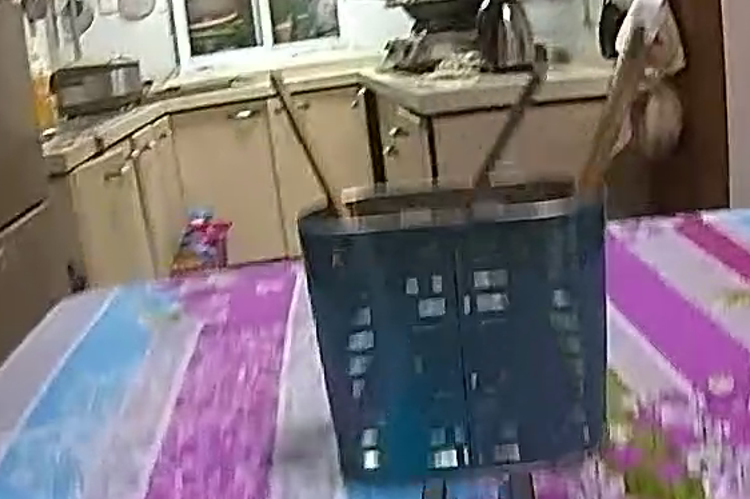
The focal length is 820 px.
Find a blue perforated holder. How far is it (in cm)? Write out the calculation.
Position in the image: (455, 306)
Edges: (321, 348), (605, 307)
Apparent span = √((605 - 321)² + (348 - 307)²) = 287 px
True span ≈ 14.3 cm
Distance from the camera = focal length · true span / apparent span = 820 · 14.3 / 287 = 40.9 cm
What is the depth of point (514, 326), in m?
0.40
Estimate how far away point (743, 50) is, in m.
1.59
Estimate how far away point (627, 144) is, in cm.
186.7
